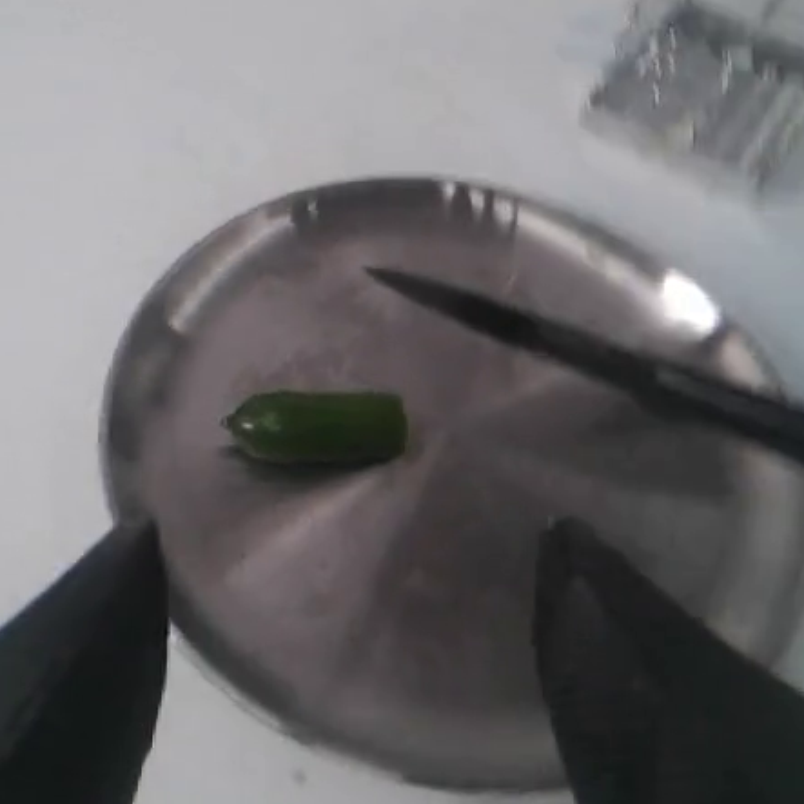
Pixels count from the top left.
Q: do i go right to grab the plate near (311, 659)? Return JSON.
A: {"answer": false}
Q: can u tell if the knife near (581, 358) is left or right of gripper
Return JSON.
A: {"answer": "right"}
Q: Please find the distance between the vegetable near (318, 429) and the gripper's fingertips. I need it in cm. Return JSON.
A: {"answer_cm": 18.5}
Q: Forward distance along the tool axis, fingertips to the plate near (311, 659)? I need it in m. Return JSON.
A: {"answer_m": 0.126}
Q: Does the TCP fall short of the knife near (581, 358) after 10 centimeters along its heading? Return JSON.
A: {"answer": true}
